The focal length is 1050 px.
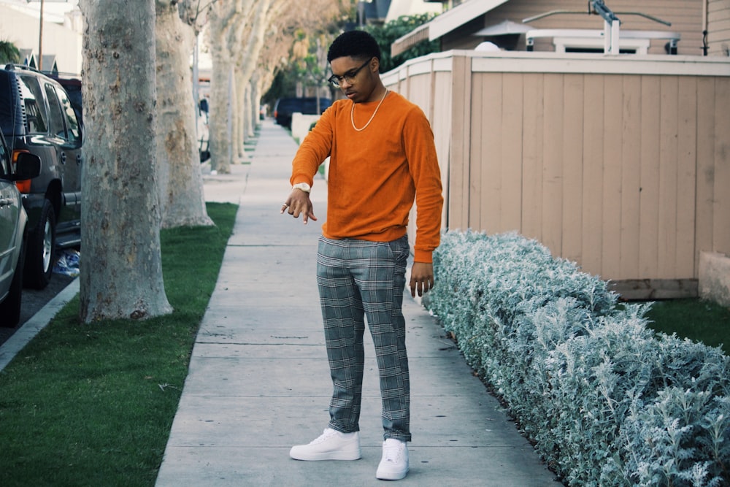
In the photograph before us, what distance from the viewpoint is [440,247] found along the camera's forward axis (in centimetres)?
788

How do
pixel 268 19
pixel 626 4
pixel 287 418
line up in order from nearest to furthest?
pixel 287 418, pixel 626 4, pixel 268 19

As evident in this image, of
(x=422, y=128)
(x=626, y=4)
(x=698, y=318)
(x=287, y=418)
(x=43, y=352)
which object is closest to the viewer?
(x=422, y=128)

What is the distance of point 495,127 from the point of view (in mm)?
8820

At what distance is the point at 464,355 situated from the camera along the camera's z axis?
6.81m

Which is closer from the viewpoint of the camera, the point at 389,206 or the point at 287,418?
the point at 389,206

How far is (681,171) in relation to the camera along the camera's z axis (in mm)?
9109

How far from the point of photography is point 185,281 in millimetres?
9609

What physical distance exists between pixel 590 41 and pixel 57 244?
32.1 feet

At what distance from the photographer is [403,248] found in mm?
4535

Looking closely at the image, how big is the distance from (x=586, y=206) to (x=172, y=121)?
6.25m

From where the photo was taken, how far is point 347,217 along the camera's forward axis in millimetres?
4473

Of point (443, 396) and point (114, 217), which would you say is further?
point (114, 217)

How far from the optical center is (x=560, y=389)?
4.34m

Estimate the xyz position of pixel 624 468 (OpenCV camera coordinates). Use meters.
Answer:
(0.90, 0.78, 3.62)

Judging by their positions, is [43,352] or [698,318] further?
[698,318]

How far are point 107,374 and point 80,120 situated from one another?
7.48 m

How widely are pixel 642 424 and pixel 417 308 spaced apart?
16.9 feet

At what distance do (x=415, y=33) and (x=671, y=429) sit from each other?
1493 centimetres

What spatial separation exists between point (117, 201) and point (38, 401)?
2.14 meters

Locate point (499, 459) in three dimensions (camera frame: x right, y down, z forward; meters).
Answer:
(0.63, 1.01, 4.89)

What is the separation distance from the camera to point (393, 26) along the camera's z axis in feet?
97.0

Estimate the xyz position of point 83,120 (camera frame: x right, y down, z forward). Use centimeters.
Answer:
(-201, -88, 748)
